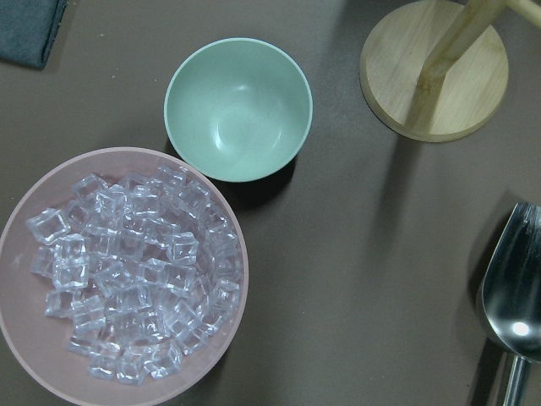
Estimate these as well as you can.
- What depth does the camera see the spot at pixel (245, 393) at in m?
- 0.377 metres
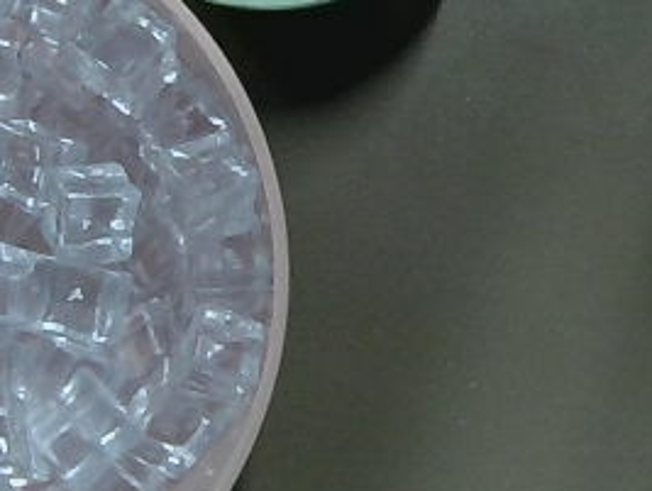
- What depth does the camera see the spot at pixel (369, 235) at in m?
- 0.370 metres
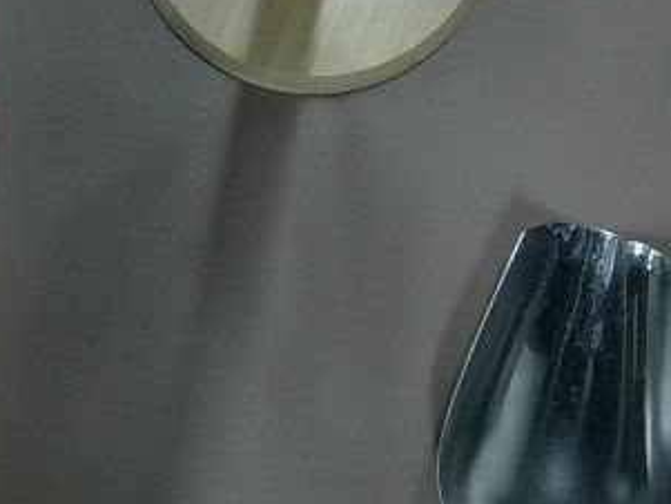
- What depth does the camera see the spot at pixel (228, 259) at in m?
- 0.416 metres
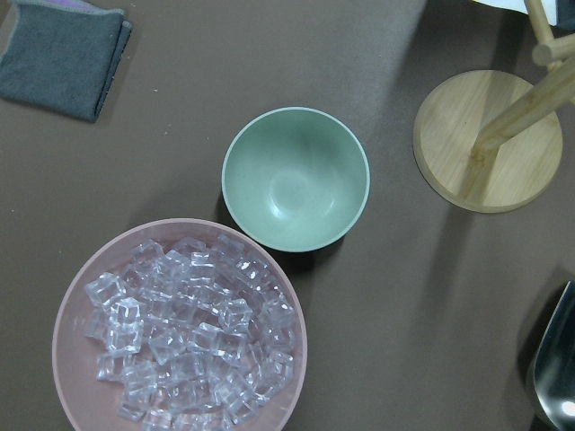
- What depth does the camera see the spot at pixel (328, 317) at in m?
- 0.414 metres
